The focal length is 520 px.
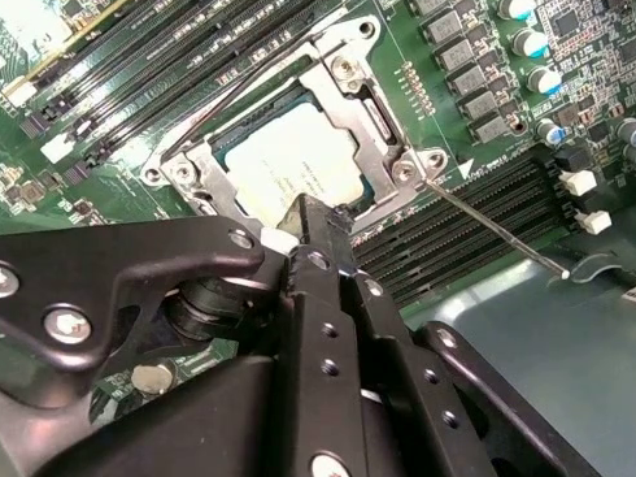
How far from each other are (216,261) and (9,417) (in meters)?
0.048

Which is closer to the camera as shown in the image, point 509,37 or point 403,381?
point 403,381

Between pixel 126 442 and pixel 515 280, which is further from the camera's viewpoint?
pixel 515 280

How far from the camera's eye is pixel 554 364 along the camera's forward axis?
190 mm

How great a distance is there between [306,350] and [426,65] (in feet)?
0.444

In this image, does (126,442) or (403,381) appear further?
(403,381)

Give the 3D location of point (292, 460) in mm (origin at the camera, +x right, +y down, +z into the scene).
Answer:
(-3, 27, 61)

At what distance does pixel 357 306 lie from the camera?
11.8 cm

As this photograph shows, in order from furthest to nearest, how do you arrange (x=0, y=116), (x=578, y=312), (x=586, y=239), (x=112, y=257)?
(x=586, y=239)
(x=578, y=312)
(x=0, y=116)
(x=112, y=257)

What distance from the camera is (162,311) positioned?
0.106m

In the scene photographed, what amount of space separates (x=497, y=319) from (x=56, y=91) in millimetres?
192

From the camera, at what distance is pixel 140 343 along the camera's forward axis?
0.097 meters

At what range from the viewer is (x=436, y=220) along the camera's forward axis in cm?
21.4

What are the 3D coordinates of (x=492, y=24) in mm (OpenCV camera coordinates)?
(59, -73, 181)

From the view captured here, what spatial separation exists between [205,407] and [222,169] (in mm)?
130

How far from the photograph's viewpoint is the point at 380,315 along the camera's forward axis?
0.378 ft

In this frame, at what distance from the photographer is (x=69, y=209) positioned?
0.199m

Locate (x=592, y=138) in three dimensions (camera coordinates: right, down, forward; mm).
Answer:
(104, -38, 204)

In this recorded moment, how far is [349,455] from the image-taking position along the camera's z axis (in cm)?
6.7

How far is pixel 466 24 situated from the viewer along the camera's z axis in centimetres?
17.9

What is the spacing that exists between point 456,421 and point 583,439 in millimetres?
103

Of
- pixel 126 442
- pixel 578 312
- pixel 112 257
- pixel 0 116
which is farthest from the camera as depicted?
pixel 578 312

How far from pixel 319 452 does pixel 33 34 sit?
171 millimetres
